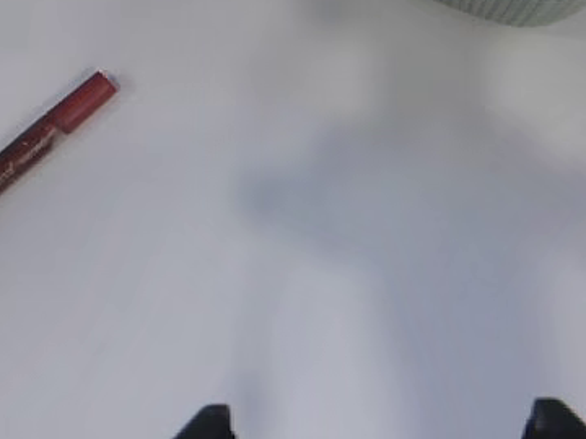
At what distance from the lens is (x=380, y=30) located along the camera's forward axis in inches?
16.10

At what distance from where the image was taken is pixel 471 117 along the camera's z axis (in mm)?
398

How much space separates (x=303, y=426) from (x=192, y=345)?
0.066 meters

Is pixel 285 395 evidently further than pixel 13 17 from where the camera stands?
No

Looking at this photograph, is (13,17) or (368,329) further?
(13,17)

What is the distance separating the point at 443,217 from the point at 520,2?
0.106 m

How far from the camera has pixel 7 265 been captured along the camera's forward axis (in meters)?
0.402

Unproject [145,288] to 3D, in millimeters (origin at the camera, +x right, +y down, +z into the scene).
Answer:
(-70, 34, 396)

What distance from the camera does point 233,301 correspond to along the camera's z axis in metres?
0.391

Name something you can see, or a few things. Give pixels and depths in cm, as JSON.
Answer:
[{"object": "glue", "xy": [7, 171], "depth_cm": 39.8}]

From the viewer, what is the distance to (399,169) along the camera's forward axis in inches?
15.61

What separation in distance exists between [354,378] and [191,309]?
85 millimetres

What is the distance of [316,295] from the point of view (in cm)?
38.9

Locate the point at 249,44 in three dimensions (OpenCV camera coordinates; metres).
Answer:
(-0.021, -0.088, 0.412)

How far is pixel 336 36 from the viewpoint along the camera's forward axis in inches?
16.14

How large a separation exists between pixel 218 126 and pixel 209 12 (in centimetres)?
5.9

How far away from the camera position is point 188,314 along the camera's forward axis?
0.392 meters
